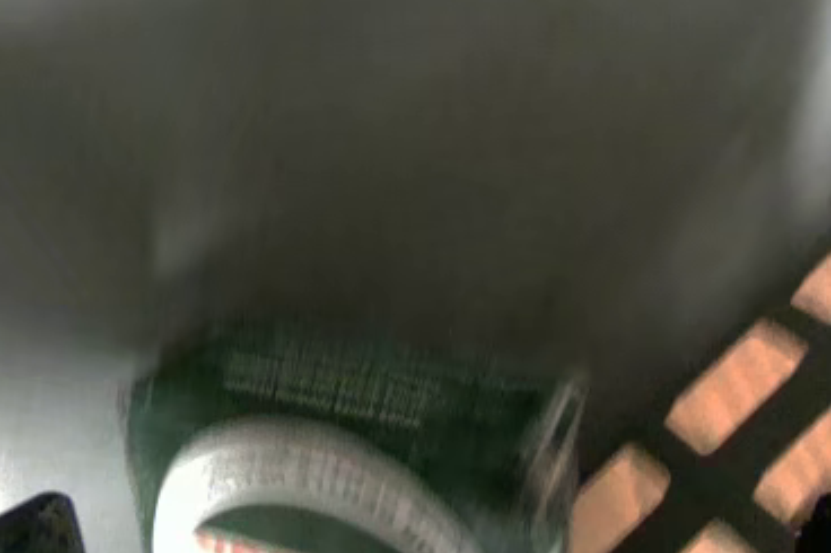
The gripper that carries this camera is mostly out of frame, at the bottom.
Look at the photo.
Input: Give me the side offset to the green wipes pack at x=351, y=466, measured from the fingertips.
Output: That's 10 mm to the left.
